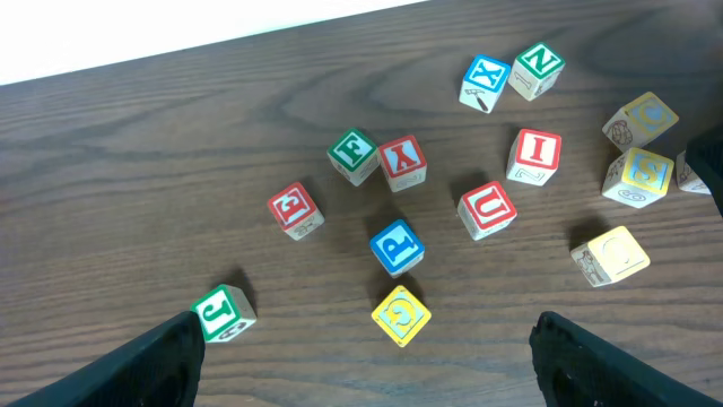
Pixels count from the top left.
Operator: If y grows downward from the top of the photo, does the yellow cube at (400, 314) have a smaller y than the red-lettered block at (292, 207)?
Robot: No
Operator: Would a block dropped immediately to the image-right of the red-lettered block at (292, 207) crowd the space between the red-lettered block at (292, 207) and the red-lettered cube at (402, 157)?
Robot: Yes
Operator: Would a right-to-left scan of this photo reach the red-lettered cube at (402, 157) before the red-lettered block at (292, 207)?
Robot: Yes
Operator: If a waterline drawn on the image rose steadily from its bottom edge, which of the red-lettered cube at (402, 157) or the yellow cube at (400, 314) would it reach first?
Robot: The yellow cube
